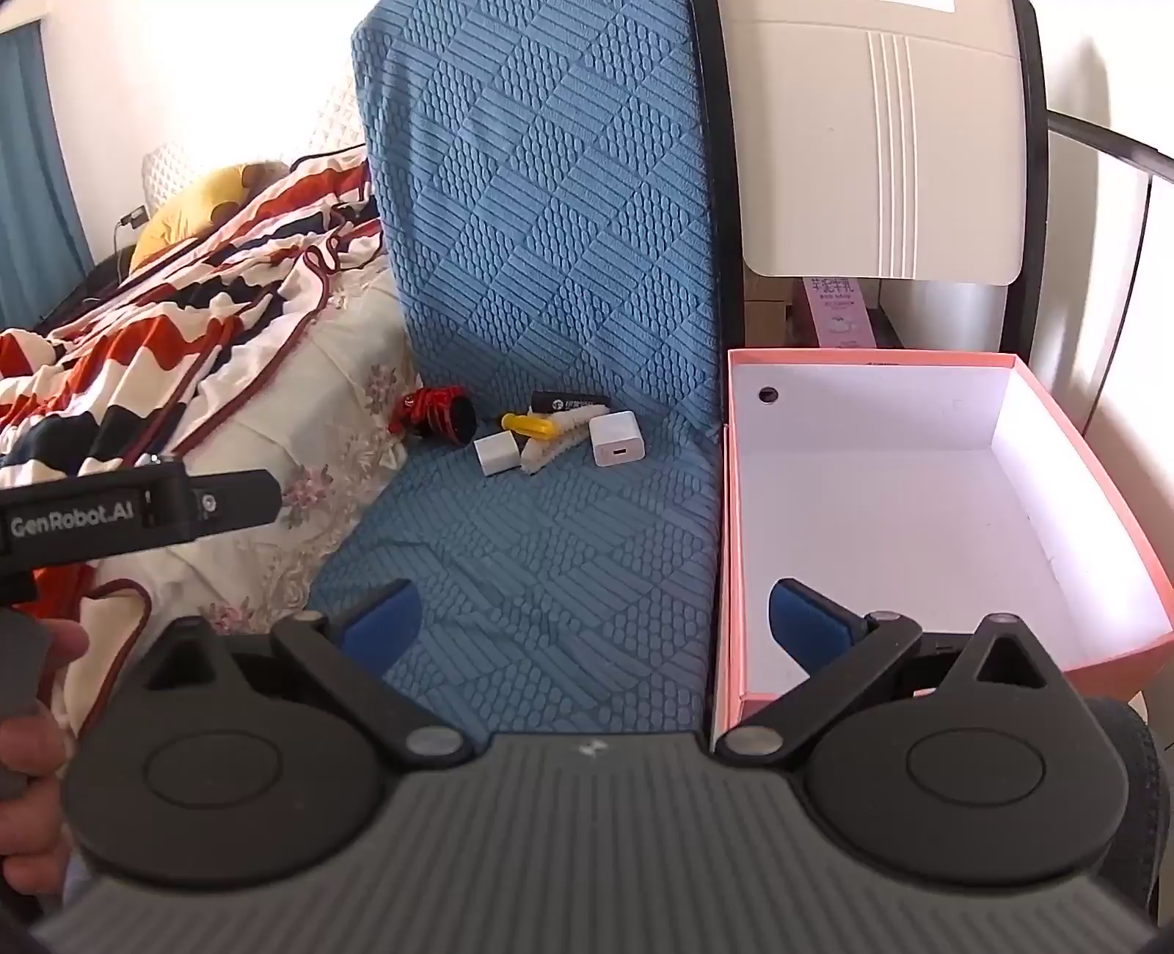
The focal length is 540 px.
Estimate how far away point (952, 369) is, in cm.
43.2
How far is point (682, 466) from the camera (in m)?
0.536
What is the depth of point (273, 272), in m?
0.779
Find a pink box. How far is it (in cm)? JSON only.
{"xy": [927, 485], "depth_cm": 45.5}
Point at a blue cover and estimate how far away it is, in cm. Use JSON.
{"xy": [536, 144], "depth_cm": 45.4}
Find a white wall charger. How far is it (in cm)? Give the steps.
Pixel: (617, 442)
Edge pixels: (612, 414), (621, 463)
Size in pixels = sqrt((621 - 612)^2 + (463 - 414)^2) = 50 px
Actual size ≈ 5.5 cm
Distance from the camera = focal length * actual size / size in pixels = 540 * 5.5 / 50 = 59.4 cm
